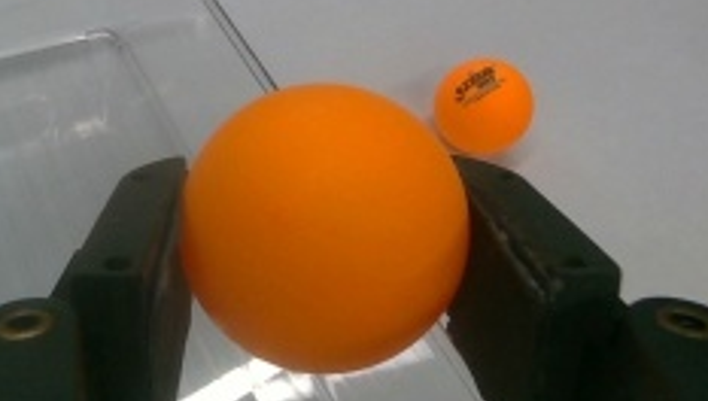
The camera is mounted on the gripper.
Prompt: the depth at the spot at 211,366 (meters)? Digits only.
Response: 0.214

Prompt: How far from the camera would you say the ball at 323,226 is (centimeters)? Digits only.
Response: 7.1

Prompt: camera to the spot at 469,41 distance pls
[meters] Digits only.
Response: 0.343

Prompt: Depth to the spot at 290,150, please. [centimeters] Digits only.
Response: 7.3

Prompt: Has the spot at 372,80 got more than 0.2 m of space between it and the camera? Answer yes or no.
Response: Yes.

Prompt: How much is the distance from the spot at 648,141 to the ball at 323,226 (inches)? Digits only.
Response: 11.8

